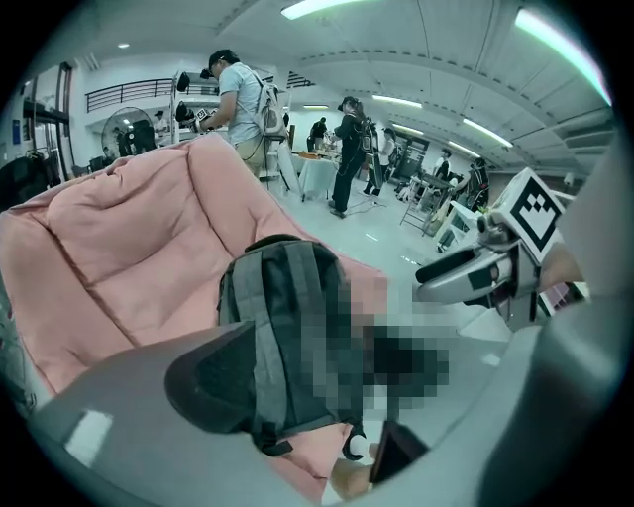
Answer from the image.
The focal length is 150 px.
[INFO] the spot at pixel 207,293 to the bag at 287,317 dist (centimeters): 21.9
[INFO] viewer distance to the bag at 287,317 (centimeters): 32.9
[INFO] depth to the spot at pixel 381,204 (centimeters): 298.3
[INFO] depth to the spot at pixel 207,293 (centimeters): 33.3
[INFO] farther from viewpoint the spot at pixel 309,218 vs the spot at pixel 271,254: spot at pixel 309,218
